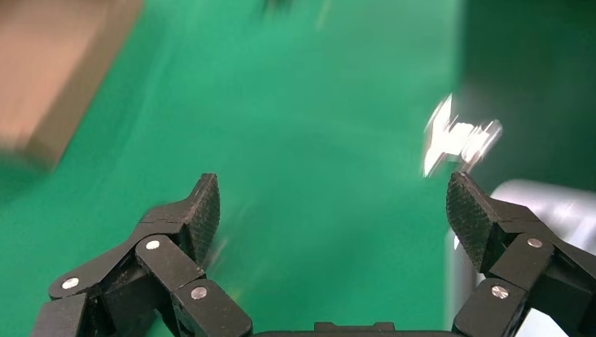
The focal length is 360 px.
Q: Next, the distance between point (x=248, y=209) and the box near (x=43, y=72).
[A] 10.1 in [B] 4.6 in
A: [A] 10.1 in
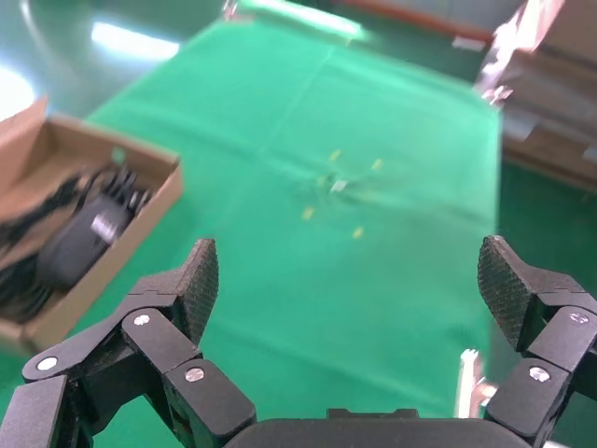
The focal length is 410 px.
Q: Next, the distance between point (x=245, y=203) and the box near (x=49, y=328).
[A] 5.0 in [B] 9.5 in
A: [B] 9.5 in
